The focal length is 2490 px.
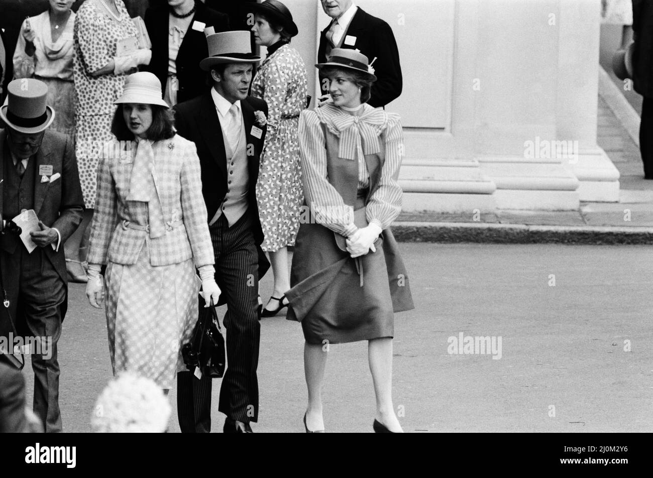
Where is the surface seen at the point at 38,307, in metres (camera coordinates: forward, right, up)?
(12.53, -1.45, -0.34)

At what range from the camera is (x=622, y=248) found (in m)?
23.5

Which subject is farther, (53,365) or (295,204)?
(295,204)

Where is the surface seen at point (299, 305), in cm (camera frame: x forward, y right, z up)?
(1282, -14, -34)

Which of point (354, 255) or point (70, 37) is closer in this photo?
point (354, 255)

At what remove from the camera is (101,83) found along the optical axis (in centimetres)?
1978

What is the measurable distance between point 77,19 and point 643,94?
40.8 feet

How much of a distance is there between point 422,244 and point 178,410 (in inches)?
442

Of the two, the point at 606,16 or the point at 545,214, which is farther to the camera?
the point at 606,16

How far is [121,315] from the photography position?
38.1ft

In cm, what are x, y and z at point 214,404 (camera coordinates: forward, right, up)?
(1438, -65, -96)

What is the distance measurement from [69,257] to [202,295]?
8.23 meters

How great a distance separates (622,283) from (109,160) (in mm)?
9348

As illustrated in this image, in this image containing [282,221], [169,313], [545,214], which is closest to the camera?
[169,313]

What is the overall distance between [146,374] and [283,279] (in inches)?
261

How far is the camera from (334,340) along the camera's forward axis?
42.1 feet

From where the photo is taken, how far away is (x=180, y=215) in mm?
11898

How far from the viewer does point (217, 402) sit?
1444 centimetres

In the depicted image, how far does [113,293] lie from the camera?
38.6ft

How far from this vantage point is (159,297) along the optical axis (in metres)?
11.7

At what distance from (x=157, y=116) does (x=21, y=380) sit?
18.6ft

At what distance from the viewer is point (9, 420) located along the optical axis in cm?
620

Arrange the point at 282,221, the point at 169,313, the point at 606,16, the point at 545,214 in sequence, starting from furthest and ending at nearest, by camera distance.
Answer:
the point at 606,16, the point at 545,214, the point at 282,221, the point at 169,313
